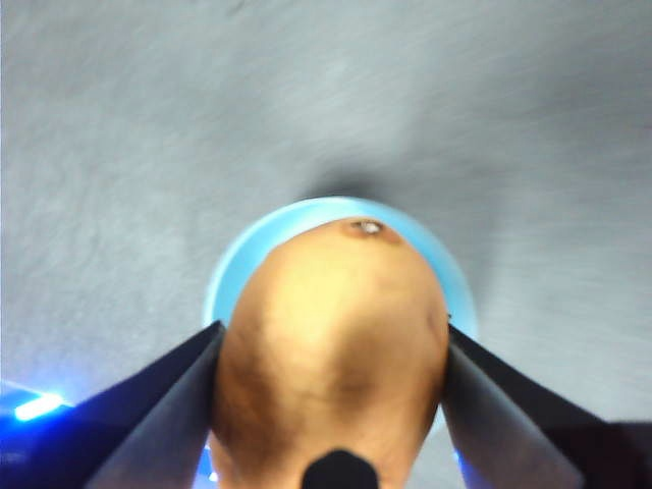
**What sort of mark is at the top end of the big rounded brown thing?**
A small dark-rimmed spot with a pale centre

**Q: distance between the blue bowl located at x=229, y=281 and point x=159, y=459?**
about 13.0 centimetres

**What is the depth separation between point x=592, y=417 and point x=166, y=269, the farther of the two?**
about 18.7 centimetres

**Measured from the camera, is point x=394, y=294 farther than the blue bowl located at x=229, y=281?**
no

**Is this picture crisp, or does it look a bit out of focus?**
Blurry and out of focus

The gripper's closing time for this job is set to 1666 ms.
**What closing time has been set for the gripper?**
The gripper's closing time is set to 1666 ms.

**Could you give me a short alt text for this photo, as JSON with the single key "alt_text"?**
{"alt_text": "A rounded orange-brown object held between dark gripper fingers above a light blue round item on a grey surface"}

